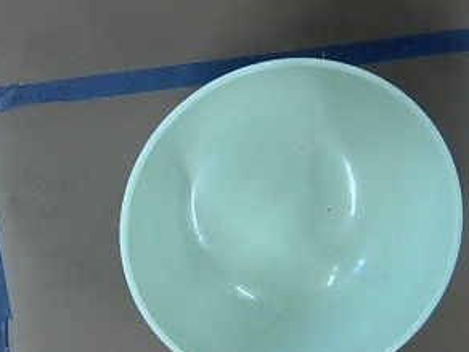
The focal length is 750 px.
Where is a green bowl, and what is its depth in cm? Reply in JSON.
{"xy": [291, 224], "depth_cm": 34.5}
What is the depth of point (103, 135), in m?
0.333
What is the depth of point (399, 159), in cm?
31.1
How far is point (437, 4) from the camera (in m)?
0.330
